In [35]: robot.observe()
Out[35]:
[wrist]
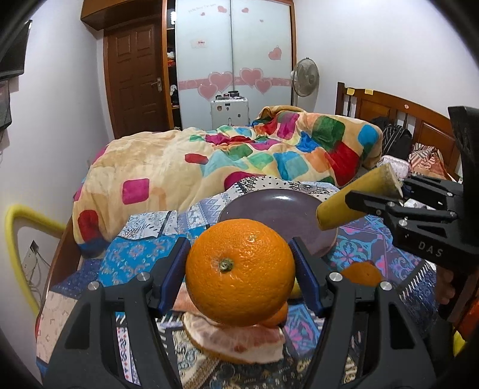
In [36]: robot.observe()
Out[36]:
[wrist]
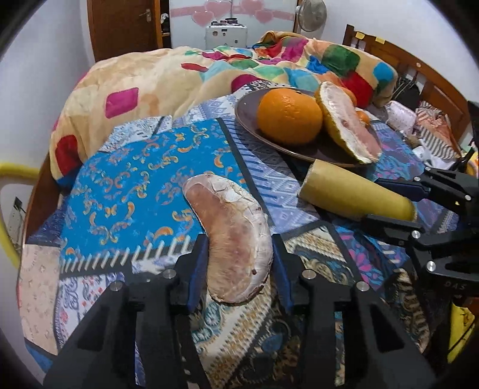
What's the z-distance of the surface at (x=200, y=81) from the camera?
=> The distance from the camera to the surface at (x=200, y=81) comes out to 15.3 inches.
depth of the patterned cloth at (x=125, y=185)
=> Seen from the camera, the patterned cloth at (x=125, y=185) lies at a depth of 6.1 inches.
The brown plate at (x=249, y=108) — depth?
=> The camera sees the brown plate at (x=249, y=108) at a depth of 8.8 inches.
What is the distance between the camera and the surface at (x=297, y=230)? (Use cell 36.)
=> The surface at (x=297, y=230) appears at a camera distance of 5.2 inches.
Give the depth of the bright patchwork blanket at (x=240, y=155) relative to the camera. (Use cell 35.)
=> From the lens, the bright patchwork blanket at (x=240, y=155) is about 26.1 inches away.
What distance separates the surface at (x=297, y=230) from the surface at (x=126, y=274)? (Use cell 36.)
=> The vector from the surface at (x=297, y=230) to the surface at (x=126, y=274) has a length of 5.2 inches.
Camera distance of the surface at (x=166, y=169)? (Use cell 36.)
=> From the lens, the surface at (x=166, y=169) is about 6.6 inches away.
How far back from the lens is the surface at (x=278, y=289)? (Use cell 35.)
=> By my estimate, the surface at (x=278, y=289) is 3.1 inches from the camera.
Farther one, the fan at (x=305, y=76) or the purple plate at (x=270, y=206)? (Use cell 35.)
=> As for the fan at (x=305, y=76) and the purple plate at (x=270, y=206), the farther away is the fan.
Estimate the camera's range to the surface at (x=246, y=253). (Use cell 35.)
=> The distance from the camera to the surface at (x=246, y=253) comes out to 3.4 inches.
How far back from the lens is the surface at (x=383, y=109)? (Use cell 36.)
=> Looking through the camera, the surface at (x=383, y=109) is about 22.8 inches away.
